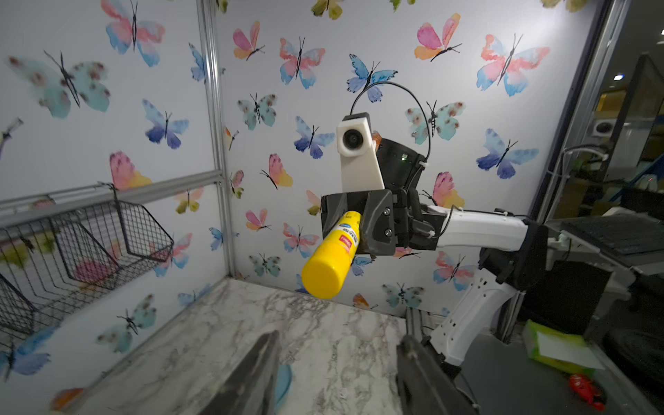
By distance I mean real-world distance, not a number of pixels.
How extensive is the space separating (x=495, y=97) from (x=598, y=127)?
228 millimetres

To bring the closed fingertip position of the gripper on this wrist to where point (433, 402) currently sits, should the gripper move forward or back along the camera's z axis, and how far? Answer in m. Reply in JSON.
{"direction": "back", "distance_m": 0.031}

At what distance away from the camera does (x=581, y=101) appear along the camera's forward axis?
540mm

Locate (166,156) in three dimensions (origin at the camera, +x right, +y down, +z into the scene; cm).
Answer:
(-47.6, -14.6, 65.5)

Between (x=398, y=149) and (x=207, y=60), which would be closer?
(x=398, y=149)

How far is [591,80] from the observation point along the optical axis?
526 millimetres

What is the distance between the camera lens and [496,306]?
44.4cm

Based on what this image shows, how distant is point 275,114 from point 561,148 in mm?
780

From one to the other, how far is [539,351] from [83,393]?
1153 mm

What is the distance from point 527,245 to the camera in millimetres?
404

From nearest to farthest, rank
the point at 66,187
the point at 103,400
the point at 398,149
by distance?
the point at 398,149 < the point at 66,187 < the point at 103,400

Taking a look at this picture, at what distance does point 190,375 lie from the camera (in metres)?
0.573

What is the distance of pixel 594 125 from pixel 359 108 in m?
0.562

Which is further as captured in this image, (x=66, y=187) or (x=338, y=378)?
(x=338, y=378)

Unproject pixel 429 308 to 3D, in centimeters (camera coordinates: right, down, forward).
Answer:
(33.0, 31.9, 82.0)

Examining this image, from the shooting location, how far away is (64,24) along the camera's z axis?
0.431m

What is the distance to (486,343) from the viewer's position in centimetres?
71.8

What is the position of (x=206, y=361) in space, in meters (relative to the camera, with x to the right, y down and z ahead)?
(-0.334, 0.367, 0.606)

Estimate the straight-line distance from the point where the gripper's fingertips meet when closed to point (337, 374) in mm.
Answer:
614

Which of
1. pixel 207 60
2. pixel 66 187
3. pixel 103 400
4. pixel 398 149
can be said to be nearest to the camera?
pixel 398 149

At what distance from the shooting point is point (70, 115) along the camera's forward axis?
1.495 feet

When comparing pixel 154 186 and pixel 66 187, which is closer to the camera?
pixel 66 187

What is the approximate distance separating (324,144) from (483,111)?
0.441 metres

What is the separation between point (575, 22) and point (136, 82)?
102.5cm

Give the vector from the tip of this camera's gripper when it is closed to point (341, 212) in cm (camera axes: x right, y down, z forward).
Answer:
(0.6, -4.9, 13.4)

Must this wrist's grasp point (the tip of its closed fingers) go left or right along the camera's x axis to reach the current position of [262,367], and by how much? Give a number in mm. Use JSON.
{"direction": "left", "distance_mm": 25}

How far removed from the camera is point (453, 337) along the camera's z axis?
1.556ft
